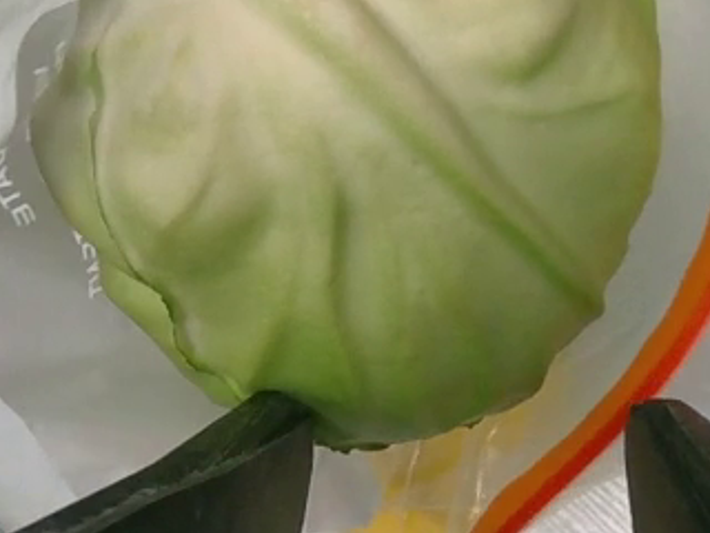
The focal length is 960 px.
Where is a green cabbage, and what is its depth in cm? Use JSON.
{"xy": [347, 121], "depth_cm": 11.8}
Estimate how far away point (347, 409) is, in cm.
13.8
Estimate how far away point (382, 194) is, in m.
0.12
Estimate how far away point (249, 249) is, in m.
0.12
